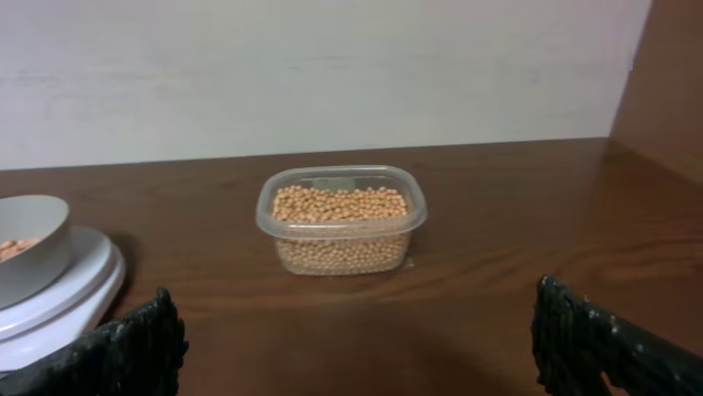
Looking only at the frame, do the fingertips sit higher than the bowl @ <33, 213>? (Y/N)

N.

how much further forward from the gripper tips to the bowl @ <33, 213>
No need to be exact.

Around 0.22 m.

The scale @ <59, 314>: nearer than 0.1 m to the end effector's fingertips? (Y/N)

N.

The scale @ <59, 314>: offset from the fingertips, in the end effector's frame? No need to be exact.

Left by 0.24 m; down by 0.14 m; forward by 0.15 m.

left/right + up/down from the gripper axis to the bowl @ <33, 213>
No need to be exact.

Left by 0.30 m; down by 0.08 m.

